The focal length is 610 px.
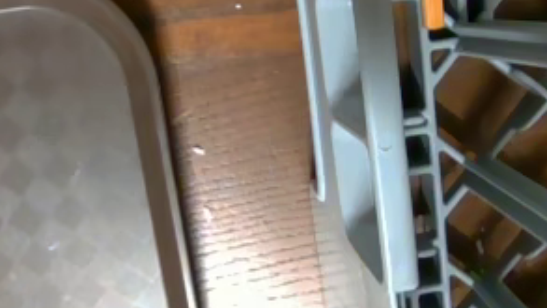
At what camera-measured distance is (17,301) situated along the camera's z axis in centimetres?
25.2

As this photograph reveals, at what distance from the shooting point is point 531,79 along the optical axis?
224 millimetres

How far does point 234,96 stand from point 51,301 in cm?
11.6

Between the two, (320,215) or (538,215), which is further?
(320,215)

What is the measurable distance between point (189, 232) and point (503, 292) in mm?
129

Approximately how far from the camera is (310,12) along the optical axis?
19.3 cm

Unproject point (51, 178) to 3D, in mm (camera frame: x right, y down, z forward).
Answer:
(-89, 10, 241)

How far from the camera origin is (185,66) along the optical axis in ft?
0.778

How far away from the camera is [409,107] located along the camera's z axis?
233mm

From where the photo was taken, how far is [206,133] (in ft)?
0.801

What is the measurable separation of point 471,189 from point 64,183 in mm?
159

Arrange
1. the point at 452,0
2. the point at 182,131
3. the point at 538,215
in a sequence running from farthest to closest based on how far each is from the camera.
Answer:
1. the point at 182,131
2. the point at 452,0
3. the point at 538,215

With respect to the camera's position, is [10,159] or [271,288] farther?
[271,288]

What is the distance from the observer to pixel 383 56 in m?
0.140

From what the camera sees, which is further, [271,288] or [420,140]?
[271,288]

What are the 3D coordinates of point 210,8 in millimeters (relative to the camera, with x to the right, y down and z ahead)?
(-24, -56, 233)

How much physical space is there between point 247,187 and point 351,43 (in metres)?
0.113

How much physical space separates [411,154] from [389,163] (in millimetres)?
98

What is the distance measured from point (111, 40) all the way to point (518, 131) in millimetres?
159

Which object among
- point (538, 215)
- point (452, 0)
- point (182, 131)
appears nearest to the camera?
point (538, 215)

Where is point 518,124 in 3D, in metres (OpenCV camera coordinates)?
(0.093, -0.011, 0.231)

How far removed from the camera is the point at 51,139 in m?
0.237

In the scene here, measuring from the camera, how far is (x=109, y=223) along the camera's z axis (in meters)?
0.248
